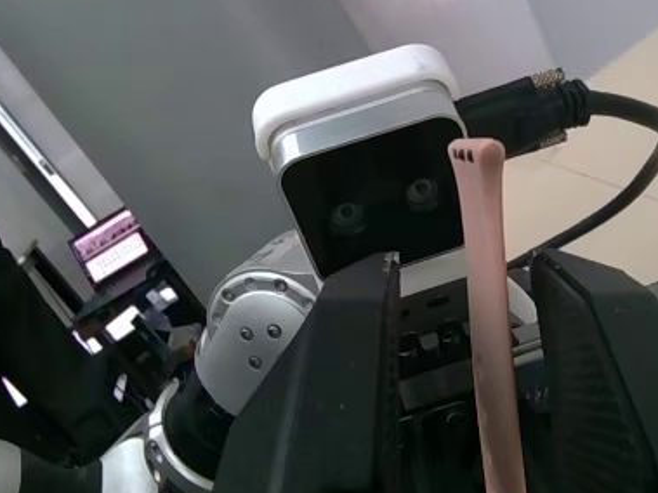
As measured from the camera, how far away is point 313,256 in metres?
0.151

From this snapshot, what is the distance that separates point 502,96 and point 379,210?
52 millimetres

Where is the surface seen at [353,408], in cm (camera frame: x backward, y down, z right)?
(-6.4, 1.5, 0.2)

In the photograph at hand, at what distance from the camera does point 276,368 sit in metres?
0.073

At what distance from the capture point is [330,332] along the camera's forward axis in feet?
0.244

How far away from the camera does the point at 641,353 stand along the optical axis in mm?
66

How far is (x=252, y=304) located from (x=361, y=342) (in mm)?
184

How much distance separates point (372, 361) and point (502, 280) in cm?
3.9

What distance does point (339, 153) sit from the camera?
0.134 meters

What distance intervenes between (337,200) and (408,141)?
2.0 cm

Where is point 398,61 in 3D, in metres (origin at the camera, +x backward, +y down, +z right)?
(-0.152, -0.042, 0.016)

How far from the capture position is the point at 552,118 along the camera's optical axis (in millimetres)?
172

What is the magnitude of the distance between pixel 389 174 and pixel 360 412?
0.271 ft

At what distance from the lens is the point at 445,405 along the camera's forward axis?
15.0cm

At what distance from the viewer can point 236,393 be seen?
0.870 feet

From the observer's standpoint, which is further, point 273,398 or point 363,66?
point 363,66

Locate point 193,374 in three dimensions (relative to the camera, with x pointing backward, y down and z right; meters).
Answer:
(-0.283, 0.051, -0.054)

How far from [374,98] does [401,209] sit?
2.5 centimetres

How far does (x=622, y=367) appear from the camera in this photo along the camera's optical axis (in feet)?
0.212
